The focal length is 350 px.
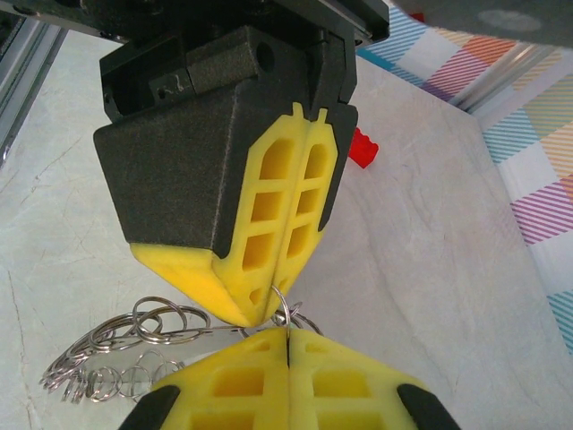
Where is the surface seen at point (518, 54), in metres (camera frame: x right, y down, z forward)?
(0.449, -0.308, 0.662)

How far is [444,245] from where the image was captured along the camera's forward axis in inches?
18.77

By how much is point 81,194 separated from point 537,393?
1.797 feet

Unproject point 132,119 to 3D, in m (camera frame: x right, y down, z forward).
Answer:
(-0.037, -0.024, 0.087)

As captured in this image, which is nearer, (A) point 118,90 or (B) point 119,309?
(A) point 118,90

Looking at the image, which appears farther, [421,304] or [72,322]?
[421,304]

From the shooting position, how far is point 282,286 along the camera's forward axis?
0.11 metres

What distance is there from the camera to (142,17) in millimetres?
75

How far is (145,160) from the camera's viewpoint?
0.09m

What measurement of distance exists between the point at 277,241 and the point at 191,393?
0.04 meters

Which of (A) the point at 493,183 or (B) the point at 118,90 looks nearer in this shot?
(B) the point at 118,90

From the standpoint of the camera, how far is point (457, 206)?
0.54 m

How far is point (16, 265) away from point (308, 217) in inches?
9.08

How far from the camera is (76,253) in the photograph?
255 millimetres

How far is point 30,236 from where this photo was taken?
0.25 meters

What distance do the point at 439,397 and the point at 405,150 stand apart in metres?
0.34

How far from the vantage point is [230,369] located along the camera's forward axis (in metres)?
0.07
